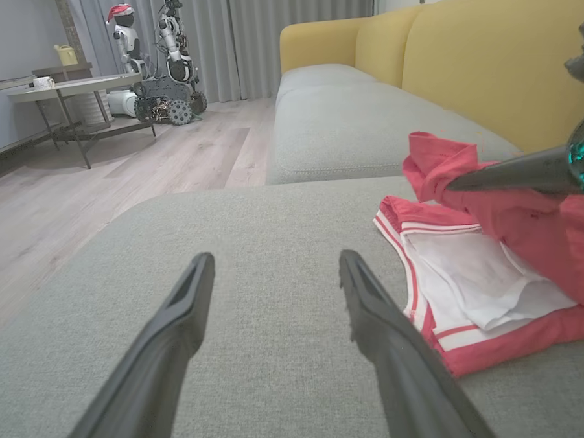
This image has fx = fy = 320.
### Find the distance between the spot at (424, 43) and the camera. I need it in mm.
About 1329mm.

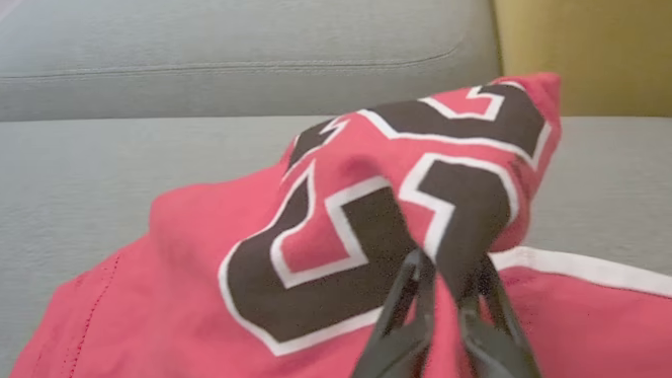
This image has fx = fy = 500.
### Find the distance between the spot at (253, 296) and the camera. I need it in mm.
About 159mm.

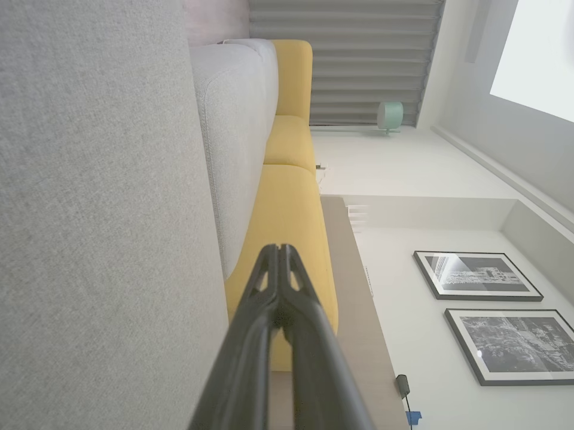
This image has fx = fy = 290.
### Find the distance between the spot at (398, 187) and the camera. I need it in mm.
About 2305mm.

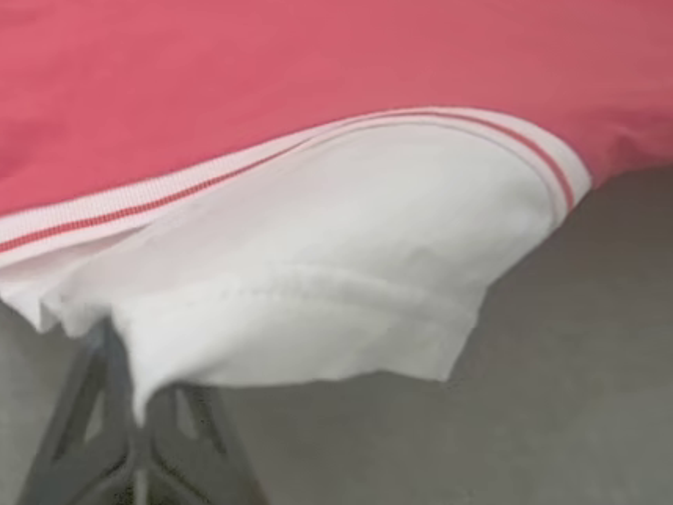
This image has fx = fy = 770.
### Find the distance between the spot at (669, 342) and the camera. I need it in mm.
About 284mm.

